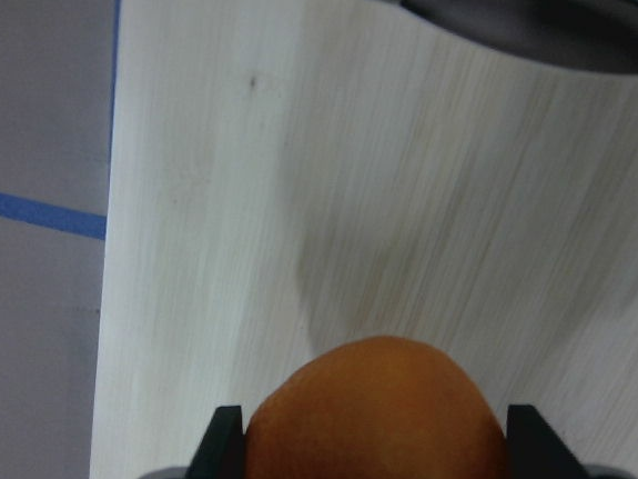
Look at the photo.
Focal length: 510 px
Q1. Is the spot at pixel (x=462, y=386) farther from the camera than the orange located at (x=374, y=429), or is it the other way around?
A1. The spot at pixel (x=462, y=386) is further.

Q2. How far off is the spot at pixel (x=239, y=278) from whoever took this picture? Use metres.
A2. I'd say 0.183 metres.

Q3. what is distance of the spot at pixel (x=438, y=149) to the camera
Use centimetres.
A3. Maybe 15.8 centimetres.

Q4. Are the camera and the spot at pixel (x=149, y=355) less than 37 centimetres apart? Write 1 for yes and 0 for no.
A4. 1

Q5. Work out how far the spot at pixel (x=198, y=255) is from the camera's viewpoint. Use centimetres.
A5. 18.2 centimetres or so.

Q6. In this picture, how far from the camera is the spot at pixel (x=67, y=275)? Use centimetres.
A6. That's 20.2 centimetres.

